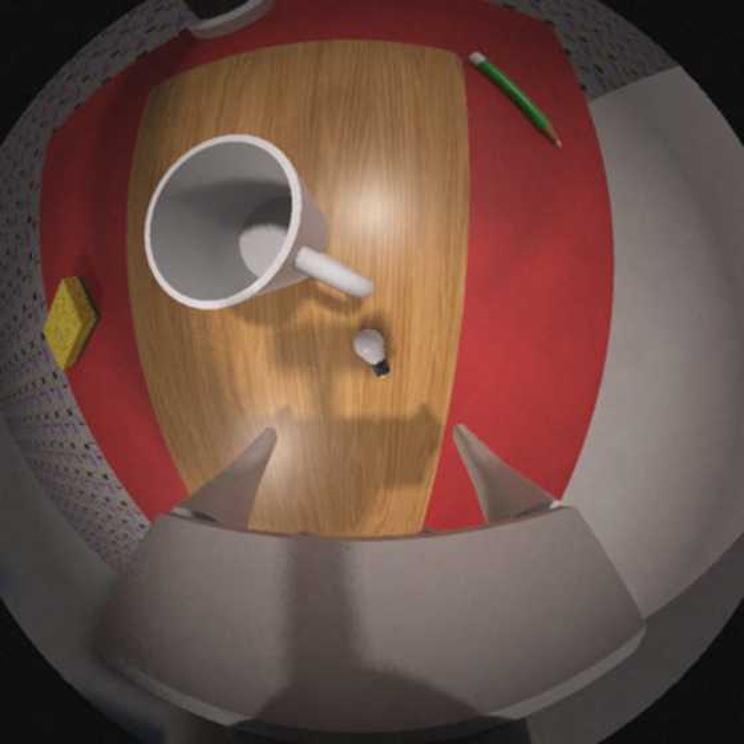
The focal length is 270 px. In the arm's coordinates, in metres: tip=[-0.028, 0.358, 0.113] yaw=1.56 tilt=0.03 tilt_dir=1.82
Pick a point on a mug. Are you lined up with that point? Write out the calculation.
Mug: at (239, 227)
Going straight down, the gripper lands at: (361, 379)
Offset right in the picture: about -0.084 m
Offset up in the picture: about 0.121 m
Picture right, in the arm's axes = (cos(yaw), sin(yaw)) = (cos(1.56), sin(1.56)) = (0.011, 1.000)
Picture up, in the arm's axes = (-sin(yaw), cos(yaw)) = (-1.000, 0.011)
Move = offset right * picture right + offset up * picture up = -0.084 * (0.011, 1.000) + 0.121 * (-1.000, 0.011) = (-0.122, -0.083) m
Target = tip + move = (-0.028, 0.358) + (-0.122, -0.083) = (-0.150, 0.275) m
Distance to move = sqrt((-0.122)^2 + (-0.083)^2) = 0.148 m
Lined up (within 0.02 m)? 0.148 >= 0.02, so no
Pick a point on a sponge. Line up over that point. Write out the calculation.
Sponge: at (77, 323)
Going straight down, the gripper lands at: (361, 379)
Offset right in the picture: about -0.273 m
Offset up in the picture: about 0.075 m
Picture right, in the arm's axes = (cos(yaw), sin(yaw)) = (cos(1.56), sin(1.56)) = (0.011, 1.000)
Picture up, in the arm's axes = (-sin(yaw), cos(yaw)) = (-1.000, 0.011)
Move = offset right * picture right + offset up * picture up = -0.273 * (0.011, 1.000) + 0.075 * (-1.000, 0.011) = (-0.078, -0.272) m
Target = tip + move = (-0.028, 0.358) + (-0.078, -0.272) = (-0.106, 0.086) m
Distance to move = sqrt((-0.078)^2 + (-0.272)^2) = 0.283 m
Lined up already (within 0.02 m)? 0.283 >= 0.02, so no
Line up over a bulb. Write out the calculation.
Bulb: at (372, 351)
Going straight down, the gripper lands at: (361, 379)
Offset right in the picture: about 0.008 m
Offset up in the picture: about 0.030 m
Picture right, in the arm's axes = (cos(yaw), sin(yaw)) = (cos(1.56), sin(1.56)) = (0.011, 1.000)
Picture up, in the arm's axes = (-sin(yaw), cos(yaw)) = (-1.000, 0.011)
Move = offset right * picture right + offset up * picture up = 0.008 * (0.011, 1.000) + 0.030 * (-1.000, 0.011) = (-0.030, 0.008) m
Target = tip + move = (-0.028, 0.358) + (-0.030, 0.008) = (-0.058, 0.366) m
Distance to move = sqrt((-0.030)^2 + 0.008^2) = 0.031 m
Lined up already (within 0.02 m)? 0.031 >= 0.02, so no
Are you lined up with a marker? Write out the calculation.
Marker: at (530, 113)
Going straight down, the gripper lands at: (361, 379)
Offset right in the picture: about 0.141 m
Offset up in the picture: about 0.241 m
Picture right, in the arm's axes = (cos(yaw), sin(yaw)) = (cos(1.56), sin(1.56)) = (0.011, 1.000)
Picture up, in the arm's axes = (-sin(yaw), cos(yaw)) = (-1.000, 0.011)
Move = offset right * picture right + offset up * picture up = 0.141 * (0.011, 1.000) + 0.241 * (-1.000, 0.011) = (-0.239, 0.144) m
Target = tip + move = (-0.028, 0.358) + (-0.239, 0.144) = (-0.267, 0.502) m
Distance to move = sqrt((-0.239)^2 + 0.144^2) = 0.279 m
Lined up (within 0.02 m)? 0.279 >= 0.02, so no
